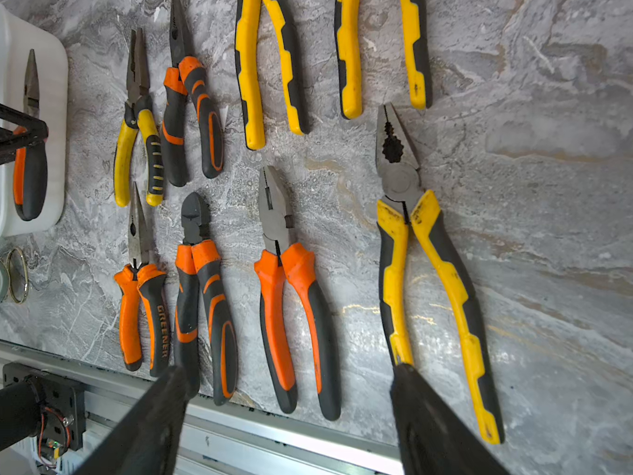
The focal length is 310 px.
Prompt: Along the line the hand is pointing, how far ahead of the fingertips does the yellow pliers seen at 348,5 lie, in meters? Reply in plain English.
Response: Along the tool axis, the yellow pliers seen at 348,5 sits beyond the tool tip by 0.163 meters.

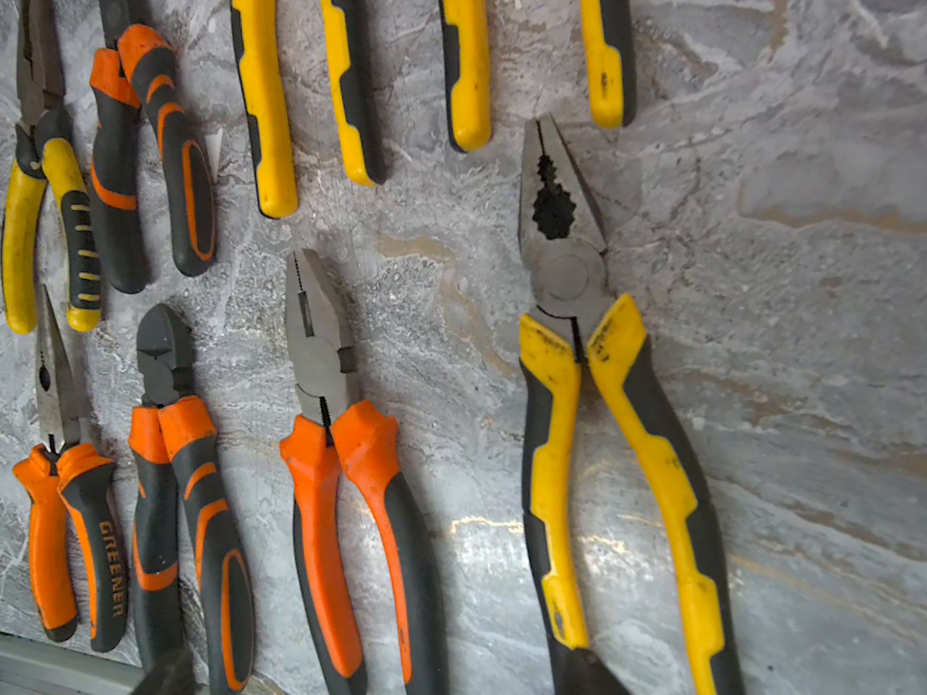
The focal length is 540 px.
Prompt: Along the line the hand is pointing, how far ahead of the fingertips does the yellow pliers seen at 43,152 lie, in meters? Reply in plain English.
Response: Along the tool axis, the yellow pliers seen at 43,152 sits beyond the tool tip by 0.209 meters.

